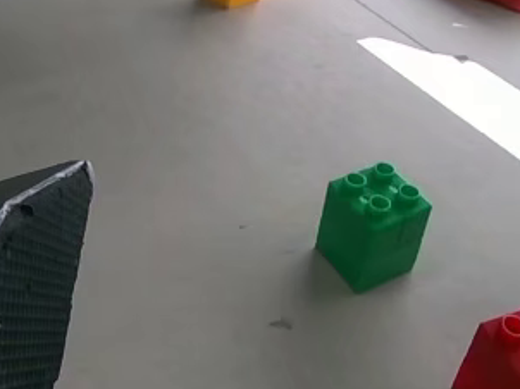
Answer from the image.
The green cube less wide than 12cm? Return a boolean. true
